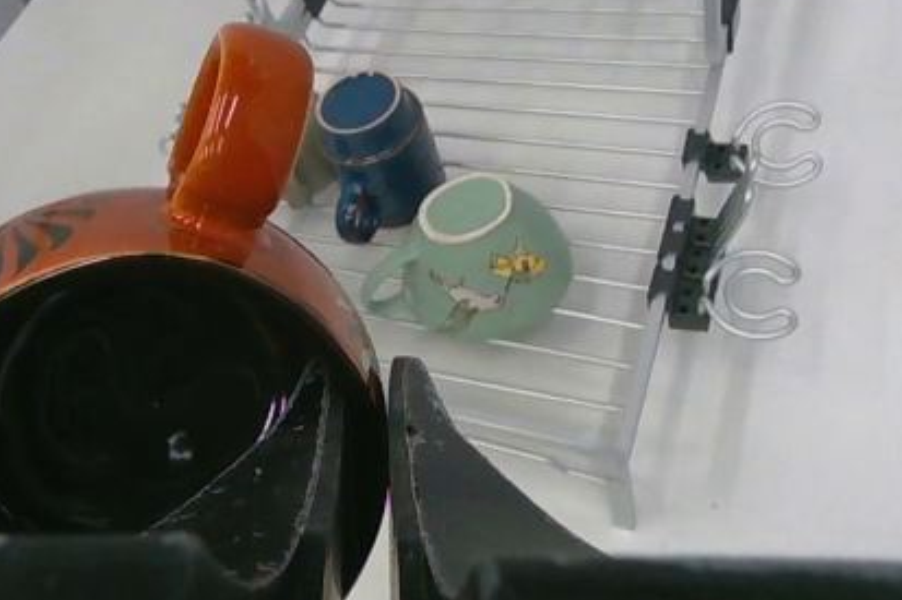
How wide must the gripper open to fit around the dark blue mug seen at (376,140) in inches?
2.3 inches
How wide must the gripper open to fit around the mint-green mug seen at (483,262) in inches?
3.4 inches
Sanity check: how long is the dark blue mug seen at (376,140) really in inches?
3.6 inches
How far is the rack from me, looking through this camera in inches?
24.7 inches
For the dark blue mug seen at (376,140) and the orange mug seen at (55,372), which is farther from the camera?
the dark blue mug
Between the orange-brown cup seen at (234,151) and the mint-green mug seen at (483,262), which is at greater depth?
the mint-green mug
